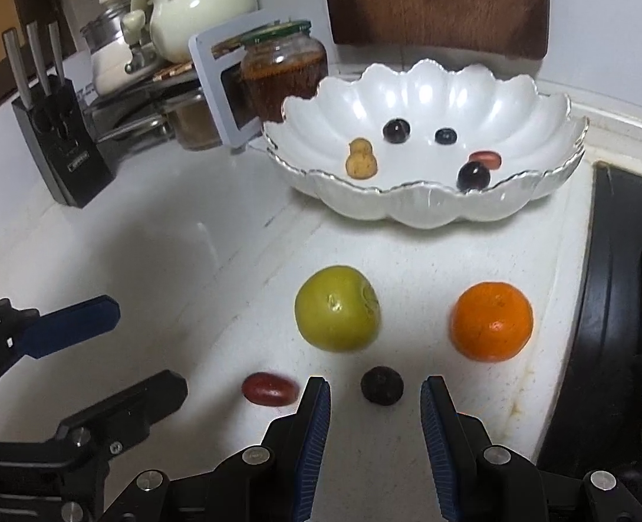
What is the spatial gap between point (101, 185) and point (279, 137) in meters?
0.402

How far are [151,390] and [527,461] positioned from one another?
0.392 ft

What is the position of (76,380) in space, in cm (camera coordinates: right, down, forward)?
(-21.3, 9.4, 24.6)

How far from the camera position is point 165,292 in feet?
0.954

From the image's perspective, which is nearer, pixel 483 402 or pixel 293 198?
pixel 483 402

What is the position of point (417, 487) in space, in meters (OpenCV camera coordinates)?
(0.043, 0.107, 0.143)

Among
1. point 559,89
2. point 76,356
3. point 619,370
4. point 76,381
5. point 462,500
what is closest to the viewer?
point 462,500

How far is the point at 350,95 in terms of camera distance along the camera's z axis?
1.261 ft

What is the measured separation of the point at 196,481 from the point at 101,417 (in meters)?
0.048

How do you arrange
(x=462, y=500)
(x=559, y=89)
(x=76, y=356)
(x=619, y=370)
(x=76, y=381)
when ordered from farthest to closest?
(x=559, y=89) > (x=76, y=356) > (x=76, y=381) > (x=619, y=370) > (x=462, y=500)

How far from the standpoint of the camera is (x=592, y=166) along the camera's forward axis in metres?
0.287

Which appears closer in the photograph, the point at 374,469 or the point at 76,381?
the point at 374,469

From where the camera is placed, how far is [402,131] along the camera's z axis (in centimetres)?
34.8

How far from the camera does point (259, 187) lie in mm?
375

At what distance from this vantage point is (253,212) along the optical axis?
344 mm

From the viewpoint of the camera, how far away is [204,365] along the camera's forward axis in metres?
0.227

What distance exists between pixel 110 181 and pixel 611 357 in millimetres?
685

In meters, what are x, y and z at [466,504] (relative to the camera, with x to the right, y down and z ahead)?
(0.029, 0.051, 0.060)

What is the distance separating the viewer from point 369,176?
0.318m

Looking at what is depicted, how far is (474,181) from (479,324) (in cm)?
14.2

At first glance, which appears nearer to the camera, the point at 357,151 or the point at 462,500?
the point at 462,500

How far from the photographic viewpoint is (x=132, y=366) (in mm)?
242

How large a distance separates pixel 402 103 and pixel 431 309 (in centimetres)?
27.5
